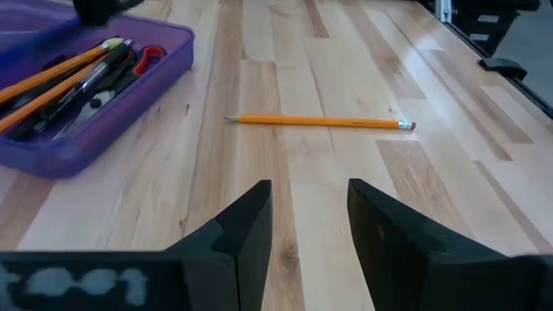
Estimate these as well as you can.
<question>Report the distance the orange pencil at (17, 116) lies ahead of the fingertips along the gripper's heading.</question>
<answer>14.3 cm.</answer>
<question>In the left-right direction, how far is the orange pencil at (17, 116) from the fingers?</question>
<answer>Left 22.4 cm.</answer>
